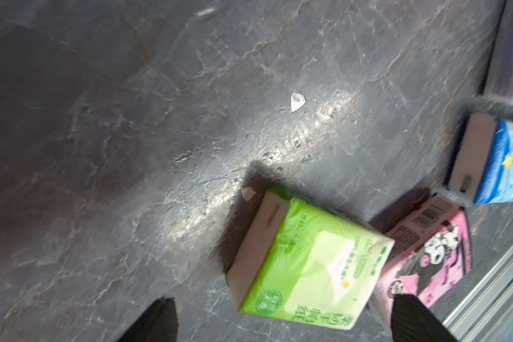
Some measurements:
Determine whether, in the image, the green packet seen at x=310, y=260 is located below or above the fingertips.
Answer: above
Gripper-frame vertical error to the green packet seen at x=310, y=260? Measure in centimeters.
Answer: 2.3 down
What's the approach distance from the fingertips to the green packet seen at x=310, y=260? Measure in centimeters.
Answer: 4.0
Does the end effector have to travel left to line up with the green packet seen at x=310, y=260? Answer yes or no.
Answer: no
